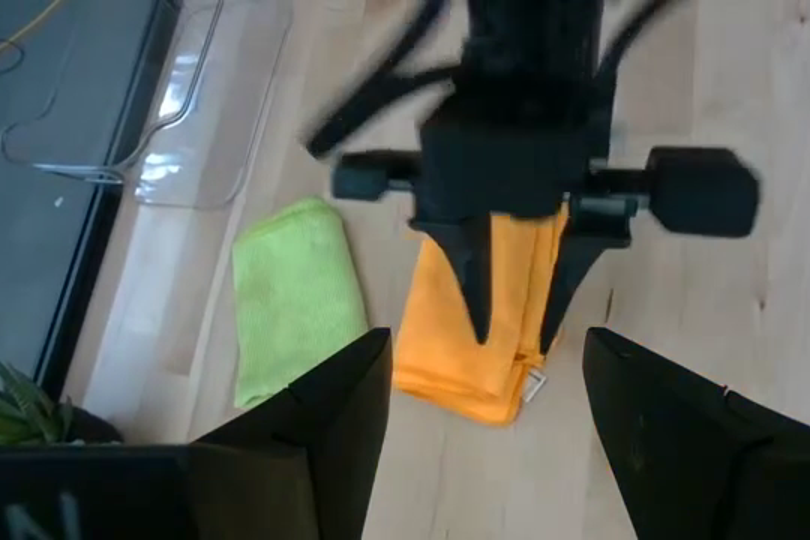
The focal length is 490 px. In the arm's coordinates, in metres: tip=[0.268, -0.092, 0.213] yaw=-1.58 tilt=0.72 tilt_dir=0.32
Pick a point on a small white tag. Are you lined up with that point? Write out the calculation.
Small white tag: at (536, 380)
Going straight down, the gripper lands at: (555, 411)
Gap right in the image ~ -0.011 m
Gap up in the image ~ 0.020 m
Image right, in the arm's axes = (cos(yaw), sin(yaw)) = (cos(-1.58), sin(-1.58)) = (-0.009, -1.000)
Image up, in the arm's axes = (-sin(yaw), cos(yaw)) = (1.000, -0.009)
Move = gap right * image right + gap up * image up = -0.011 * (-0.009, -1.000) + 0.020 * (1.000, -0.009) = (0.020, 0.011) m
Target = tip + move = (0.268, -0.092) + (0.020, 0.011) = (0.288, -0.081) m
Distance to move = sqrt(0.020**2 + 0.011**2) = 0.023 m
Lined up (within 0.02 m)? 0.023 >= 0.02, so no
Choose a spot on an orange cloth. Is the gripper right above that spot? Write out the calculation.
Orange cloth: at (459, 374)
Going straight down, the gripper lands at: (555, 411)
Gap right in the image ~ -0.058 m
Gap up in the image ~ 0.023 m
Image right, in the arm's axes = (cos(yaw), sin(yaw)) = (cos(-1.58), sin(-1.58)) = (-0.009, -1.000)
Image up, in the arm's axes = (-sin(yaw), cos(yaw)) = (1.000, -0.009)
Move = gap right * image right + gap up * image up = -0.058 * (-0.009, -1.000) + 0.023 * (1.000, -0.009) = (0.024, 0.058) m
Target = tip + move = (0.268, -0.092) + (0.024, 0.058) = (0.292, -0.034) m
Distance to move = sqrt(0.024**2 + 0.058**2) = 0.063 m
Lined up (within 0.02 m)? 0.063 >= 0.02, so no
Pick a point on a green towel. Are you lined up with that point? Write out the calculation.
Green towel: at (299, 305)
Going straight down, the gripper lands at: (555, 411)
Gap right in the image ~ -0.188 m
Gap up in the image ~ 0.081 m
Image right, in the arm's axes = (cos(yaw), sin(yaw)) = (cos(-1.58), sin(-1.58)) = (-0.009, -1.000)
Image up, in the arm's axes = (-sin(yaw), cos(yaw)) = (1.000, -0.009)
Move = gap right * image right + gap up * image up = -0.188 * (-0.009, -1.000) + 0.081 * (1.000, -0.009) = (0.083, 0.187) m
Target = tip + move = (0.268, -0.092) + (0.083, 0.187) = (0.351, 0.095) m
Distance to move = sqrt(0.083**2 + 0.187**2) = 0.205 m
Lined up (within 0.02 m)? 0.205 >= 0.02, so no
